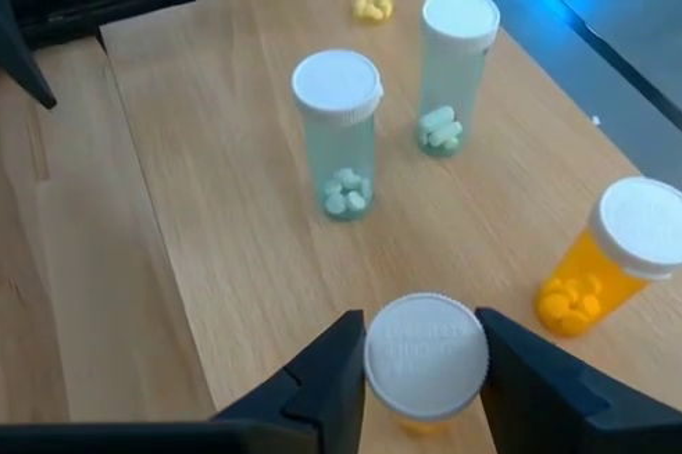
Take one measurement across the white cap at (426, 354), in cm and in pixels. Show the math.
True span ≈ 2.6 cm
Edge pixels: (426, 293), (426, 419)
Span in the image = 419 - 293 = 126 px
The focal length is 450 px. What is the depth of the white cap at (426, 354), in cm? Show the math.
Distance from the camera = focal length × true span / span in the image = 450 × 2.6 / 126 = 9.3 cm
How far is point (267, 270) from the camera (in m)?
0.172
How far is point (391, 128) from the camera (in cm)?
21.0
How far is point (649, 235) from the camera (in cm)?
10.9
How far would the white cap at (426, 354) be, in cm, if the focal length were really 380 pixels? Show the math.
Distance from the camera = focal length × true span / span in the image = 380 × 2.6 / 126 = 7.8 cm
